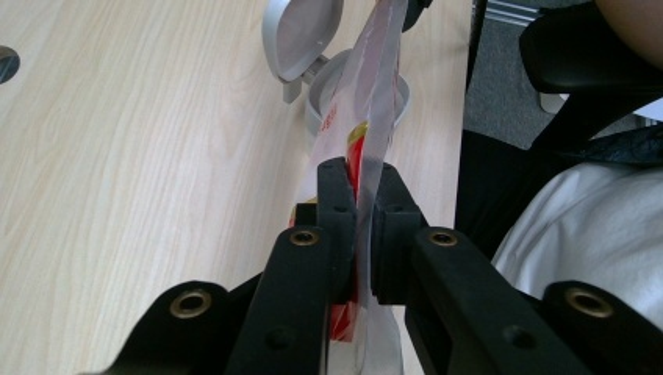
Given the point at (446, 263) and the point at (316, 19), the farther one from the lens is the point at (316, 19).
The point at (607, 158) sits 384 mm from the camera.
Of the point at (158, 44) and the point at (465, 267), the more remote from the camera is the point at (158, 44).
